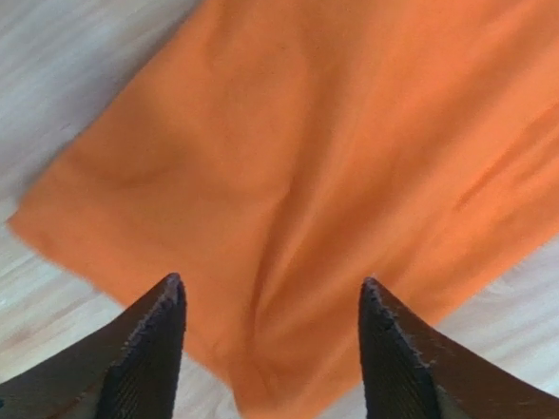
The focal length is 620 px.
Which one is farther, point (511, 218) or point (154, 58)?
point (511, 218)

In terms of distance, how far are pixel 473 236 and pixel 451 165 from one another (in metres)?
0.03

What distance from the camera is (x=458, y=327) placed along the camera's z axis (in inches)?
10.56

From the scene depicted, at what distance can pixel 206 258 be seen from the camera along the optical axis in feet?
0.78

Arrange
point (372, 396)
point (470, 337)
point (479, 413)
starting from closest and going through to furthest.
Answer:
1. point (479, 413)
2. point (372, 396)
3. point (470, 337)

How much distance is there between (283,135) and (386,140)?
0.04 meters

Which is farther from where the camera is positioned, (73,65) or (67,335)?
(67,335)

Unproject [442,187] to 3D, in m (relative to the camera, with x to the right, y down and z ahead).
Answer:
(0.063, -0.008, 0.239)

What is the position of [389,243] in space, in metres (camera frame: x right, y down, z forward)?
(0.044, 0.014, 0.247)

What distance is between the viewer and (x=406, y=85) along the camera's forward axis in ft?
0.73

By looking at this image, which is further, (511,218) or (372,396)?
(511,218)

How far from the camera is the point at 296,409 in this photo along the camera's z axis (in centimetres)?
27.3

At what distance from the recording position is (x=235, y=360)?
0.26 m

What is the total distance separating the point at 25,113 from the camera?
20.8 cm

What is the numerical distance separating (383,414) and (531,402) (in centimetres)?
3.9

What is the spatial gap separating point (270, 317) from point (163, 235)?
56mm

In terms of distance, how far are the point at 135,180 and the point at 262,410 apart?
0.387ft

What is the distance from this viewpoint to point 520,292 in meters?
0.27

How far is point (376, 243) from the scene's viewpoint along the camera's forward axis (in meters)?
0.25

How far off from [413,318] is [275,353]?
0.15 meters

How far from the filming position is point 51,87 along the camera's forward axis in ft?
0.67

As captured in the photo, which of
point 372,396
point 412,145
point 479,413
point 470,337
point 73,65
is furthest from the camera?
point 470,337

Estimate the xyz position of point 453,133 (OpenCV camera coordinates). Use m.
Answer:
(0.065, -0.028, 0.231)
